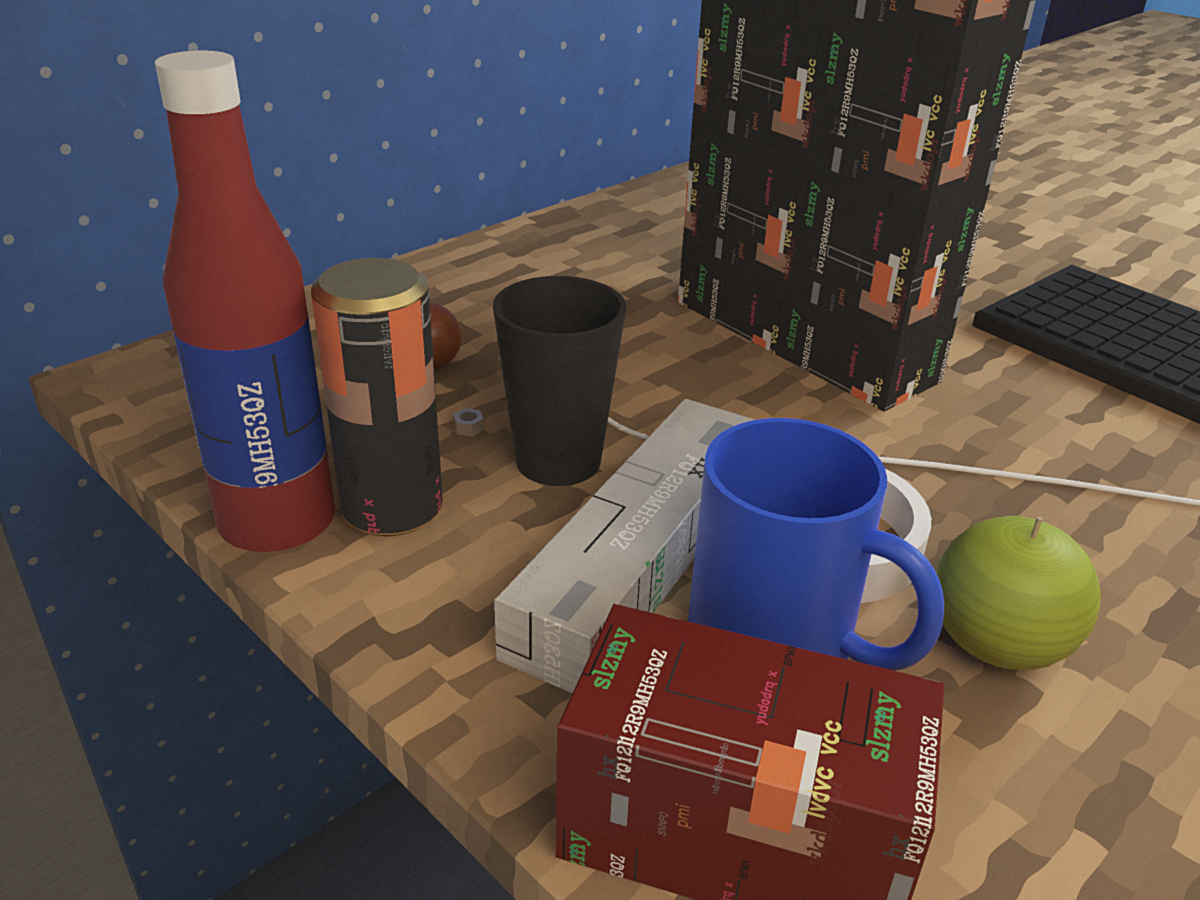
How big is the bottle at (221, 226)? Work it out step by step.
True span: about 23.4 cm
Edges: (183, 52), (291, 547)
Apparent span = sqrt((291 - 183)^2 + (547 - 52)^2) = 507 px
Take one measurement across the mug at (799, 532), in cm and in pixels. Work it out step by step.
True span: about 9.2 cm
Edges: (700, 509), (930, 564)
Apparent span = sqrt((930 - 700)^2 + (564 - 509)^2) = 236 px
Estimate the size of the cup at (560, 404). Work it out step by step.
True span: about 11.4 cm
Edges: (560, 276), (560, 485)
Apparent span = 485 - 276 = 209 px
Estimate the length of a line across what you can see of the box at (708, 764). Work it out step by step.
True span: about 12.2 cm
Edges: (557, 728), (935, 818)
Apparent span = sqrt((935 - 557)^2 + (818 - 728)^2) = 389 px
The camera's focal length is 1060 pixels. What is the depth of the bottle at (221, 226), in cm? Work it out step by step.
Distance from the camera = focal length * true span / apparent span = 1060 * 23.4 / 507 = 48.9 cm
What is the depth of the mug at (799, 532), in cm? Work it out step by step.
Distance from the camera = focal length * true span / apparent span = 1060 * 9.2 / 236 = 41.3 cm
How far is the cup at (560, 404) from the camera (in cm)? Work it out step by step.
Distance from the camera = focal length * true span / apparent span = 1060 * 11.4 / 209 = 57.8 cm
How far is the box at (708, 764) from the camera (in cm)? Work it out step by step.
Distance from the camera = focal length * true span / apparent span = 1060 * 12.2 / 389 = 33.2 cm
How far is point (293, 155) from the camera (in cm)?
92.1
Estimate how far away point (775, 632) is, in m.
0.438
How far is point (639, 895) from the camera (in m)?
0.383
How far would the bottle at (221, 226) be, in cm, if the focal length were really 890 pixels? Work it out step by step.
Distance from the camera = focal length * true span / apparent span = 890 * 23.4 / 507 = 41.1 cm
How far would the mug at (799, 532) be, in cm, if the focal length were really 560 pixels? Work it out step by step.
Distance from the camera = focal length * true span / apparent span = 560 * 9.2 / 236 = 21.8 cm
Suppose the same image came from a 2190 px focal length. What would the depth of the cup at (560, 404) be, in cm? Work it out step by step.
Distance from the camera = focal length * true span / apparent span = 2190 * 11.4 / 209 = 119.5 cm
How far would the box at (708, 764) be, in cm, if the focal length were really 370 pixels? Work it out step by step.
Distance from the camera = focal length * true span / apparent span = 370 * 12.2 / 389 = 11.6 cm
